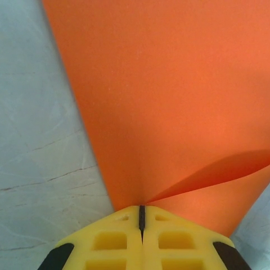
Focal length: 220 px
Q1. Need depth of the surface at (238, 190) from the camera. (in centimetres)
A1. 12.0 cm or so.

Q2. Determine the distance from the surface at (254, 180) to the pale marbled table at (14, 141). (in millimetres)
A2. I get 122 mm.

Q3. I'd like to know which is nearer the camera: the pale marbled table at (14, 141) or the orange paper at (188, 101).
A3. Closer: the pale marbled table

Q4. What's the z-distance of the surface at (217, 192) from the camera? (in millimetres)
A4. About 111 mm from the camera.

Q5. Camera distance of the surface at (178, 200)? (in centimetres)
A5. The depth is 10.0 cm.

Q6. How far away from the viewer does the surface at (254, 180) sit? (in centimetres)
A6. 12.5 cm from the camera.

